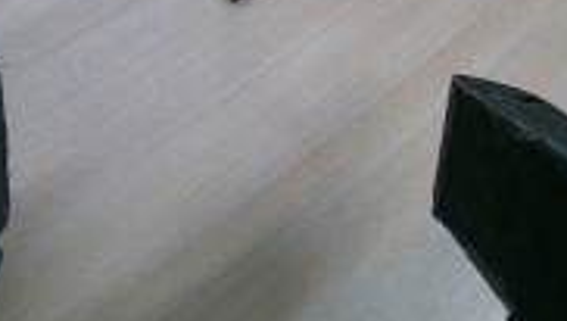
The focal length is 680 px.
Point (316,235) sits 5.2 in from the camera.
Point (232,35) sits 5.6 in from the camera.
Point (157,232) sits 4.8 in from the camera.
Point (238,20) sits 5.7 in from the camera.
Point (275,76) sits 5.6 in from the camera.
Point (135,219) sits 4.8 in from the camera.
